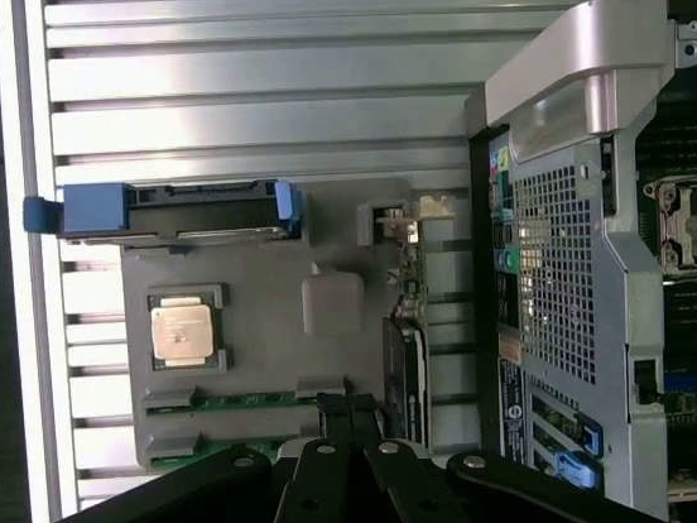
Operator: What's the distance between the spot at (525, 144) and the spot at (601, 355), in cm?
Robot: 13.9 cm
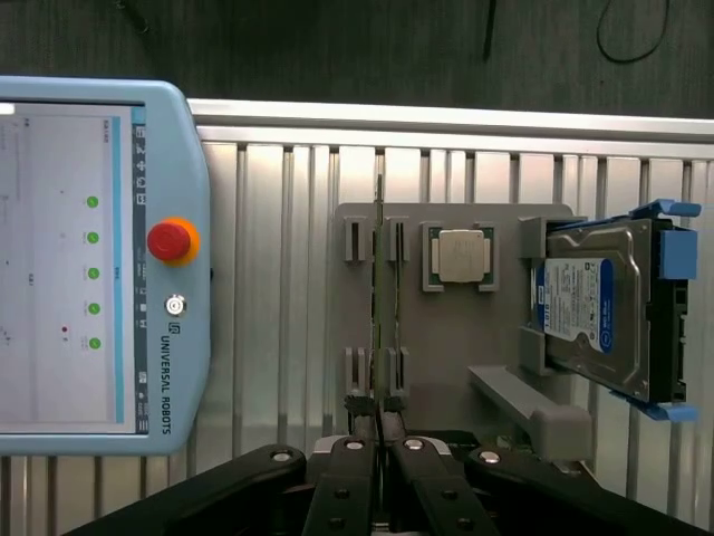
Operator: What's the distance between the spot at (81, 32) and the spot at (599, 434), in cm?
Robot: 150.6 cm
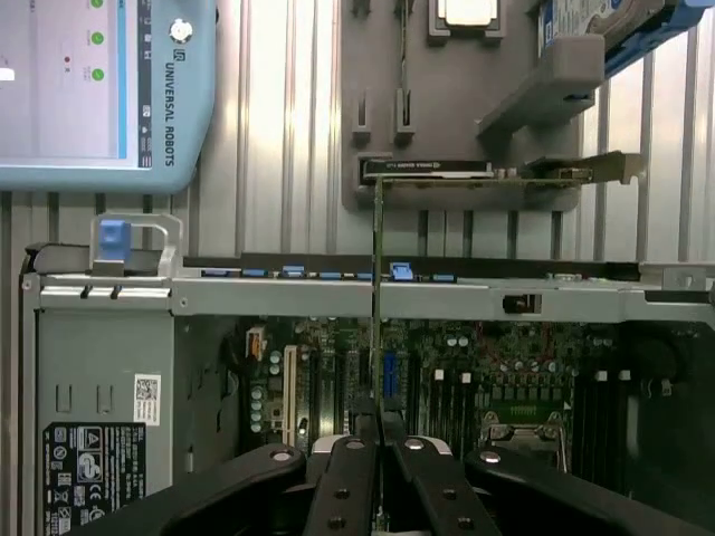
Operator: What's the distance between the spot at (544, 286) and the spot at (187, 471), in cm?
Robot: 21.9 cm
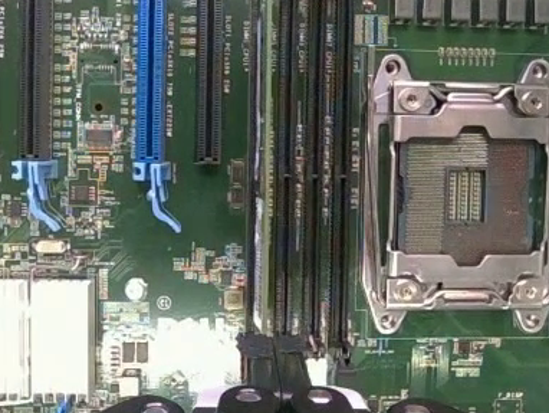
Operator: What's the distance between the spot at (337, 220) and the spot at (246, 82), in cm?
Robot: 6.0 cm
